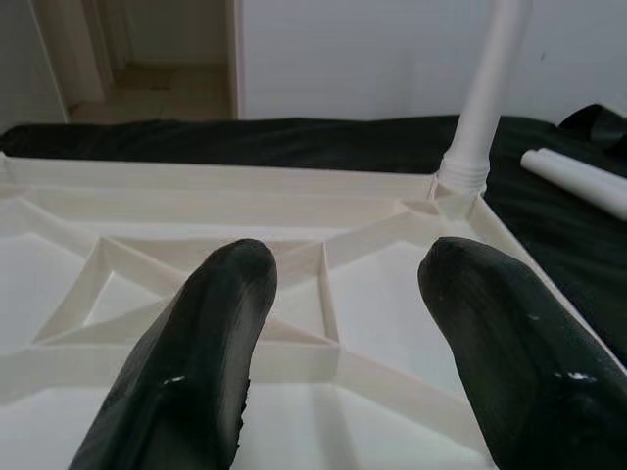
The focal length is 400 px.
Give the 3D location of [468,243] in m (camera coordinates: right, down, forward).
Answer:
(0.035, 0.002, 0.092)

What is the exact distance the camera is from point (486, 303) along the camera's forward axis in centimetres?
7.3

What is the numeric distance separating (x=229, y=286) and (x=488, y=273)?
50 millimetres

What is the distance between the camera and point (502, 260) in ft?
0.259

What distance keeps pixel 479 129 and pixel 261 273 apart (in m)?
0.364

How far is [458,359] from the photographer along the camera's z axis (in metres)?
0.082

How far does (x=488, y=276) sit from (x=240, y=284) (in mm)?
48

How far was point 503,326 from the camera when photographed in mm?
67

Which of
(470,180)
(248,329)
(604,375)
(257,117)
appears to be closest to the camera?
(604,375)

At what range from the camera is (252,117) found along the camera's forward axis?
2.474 ft

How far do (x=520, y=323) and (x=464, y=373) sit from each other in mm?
20

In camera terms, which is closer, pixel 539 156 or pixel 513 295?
pixel 513 295

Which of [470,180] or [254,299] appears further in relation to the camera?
[470,180]

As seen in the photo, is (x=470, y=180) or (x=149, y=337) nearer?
(x=149, y=337)

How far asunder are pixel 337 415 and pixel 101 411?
6.71 inches

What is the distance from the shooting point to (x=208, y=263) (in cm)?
8.1

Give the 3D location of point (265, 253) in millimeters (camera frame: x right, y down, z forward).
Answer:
(-13, 4, 97)

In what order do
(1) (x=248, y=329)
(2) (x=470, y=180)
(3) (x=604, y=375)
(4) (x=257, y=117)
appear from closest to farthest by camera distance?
1. (3) (x=604, y=375)
2. (1) (x=248, y=329)
3. (2) (x=470, y=180)
4. (4) (x=257, y=117)

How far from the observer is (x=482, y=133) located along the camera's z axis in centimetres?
39.0

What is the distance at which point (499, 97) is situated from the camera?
38.2cm

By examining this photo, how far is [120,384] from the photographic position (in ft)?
0.202

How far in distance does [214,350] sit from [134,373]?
0.013m

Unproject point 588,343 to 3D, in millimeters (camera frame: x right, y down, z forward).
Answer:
(42, 17, 60)
